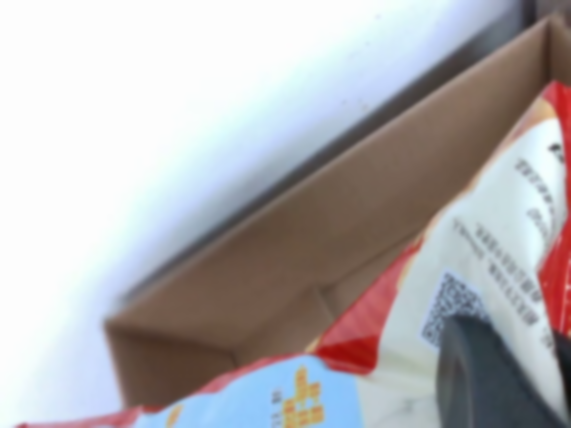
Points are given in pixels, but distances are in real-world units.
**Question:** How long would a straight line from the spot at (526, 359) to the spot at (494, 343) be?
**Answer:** 7 millimetres.

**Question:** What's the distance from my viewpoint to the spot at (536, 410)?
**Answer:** 76 millimetres.

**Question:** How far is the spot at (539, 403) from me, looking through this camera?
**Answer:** 78 millimetres.

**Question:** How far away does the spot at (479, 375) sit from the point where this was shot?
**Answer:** 86 millimetres.

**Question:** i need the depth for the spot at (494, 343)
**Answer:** 96 millimetres.

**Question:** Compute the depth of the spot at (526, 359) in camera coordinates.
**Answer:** 90 millimetres.

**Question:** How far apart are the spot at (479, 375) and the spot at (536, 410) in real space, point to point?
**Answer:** 11 millimetres.

